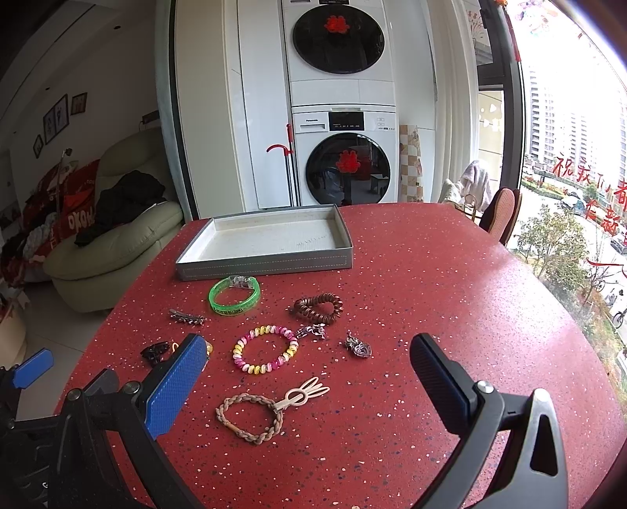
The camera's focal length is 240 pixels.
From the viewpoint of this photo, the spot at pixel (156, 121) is 146.6cm away.
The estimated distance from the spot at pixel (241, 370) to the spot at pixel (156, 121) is 219.4cm.
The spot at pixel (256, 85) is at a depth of 104.0cm.
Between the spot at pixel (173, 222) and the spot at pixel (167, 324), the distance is 94.7cm.
